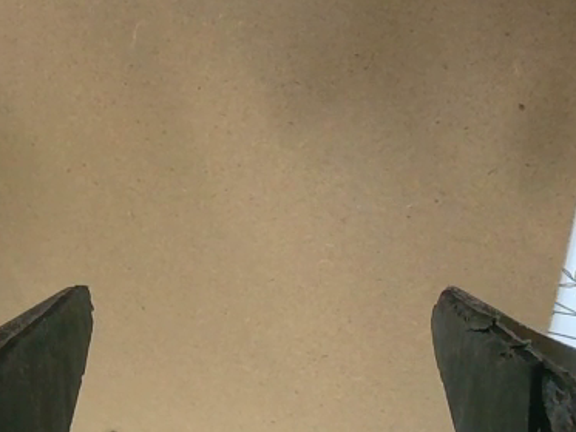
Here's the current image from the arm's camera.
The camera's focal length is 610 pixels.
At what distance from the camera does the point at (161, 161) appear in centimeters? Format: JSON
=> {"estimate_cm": 21.8}
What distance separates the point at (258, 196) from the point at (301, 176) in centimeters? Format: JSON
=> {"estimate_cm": 1.9}
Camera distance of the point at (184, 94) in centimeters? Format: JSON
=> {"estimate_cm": 20.1}
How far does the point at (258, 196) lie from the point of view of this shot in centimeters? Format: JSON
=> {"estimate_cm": 21.1}
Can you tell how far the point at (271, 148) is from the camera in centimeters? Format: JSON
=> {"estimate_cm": 20.1}
